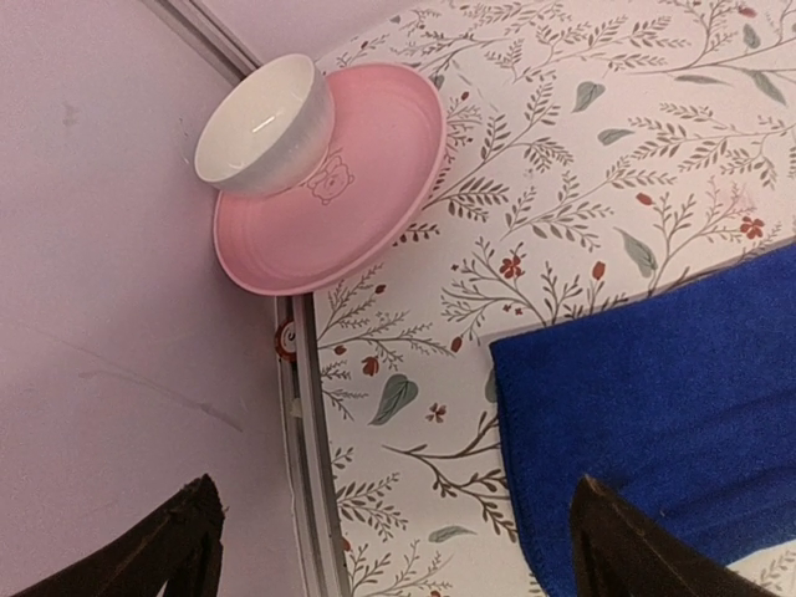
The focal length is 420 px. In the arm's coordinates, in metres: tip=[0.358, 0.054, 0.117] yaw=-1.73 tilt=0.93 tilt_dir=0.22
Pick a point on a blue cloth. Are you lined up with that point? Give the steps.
Blue cloth: at (662, 397)
Going straight down, the gripper lands at: (499, 481)
Error right in the picture ~ 0.081 m
Error up in the picture ~ 0.031 m
Picture right, in the arm's axes = (cos(yaw), sin(yaw)) = (cos(-1.73), sin(-1.73)) = (-0.159, -0.987)
Picture up, in the arm's axes = (-sin(yaw), cos(yaw)) = (0.987, -0.159)
Move = error right * picture right + error up * picture up = 0.081 * (-0.159, -0.987) + 0.031 * (0.987, -0.159) = (0.018, -0.085) m
Goal = tip + move = (0.358, 0.054) + (0.018, -0.085) = (0.376, -0.031) m
Length of the move = sqrt(0.018**2 + (-0.085)**2) = 0.087 m
Lined up (within 0.02 m)? 0.087 >= 0.02, so no
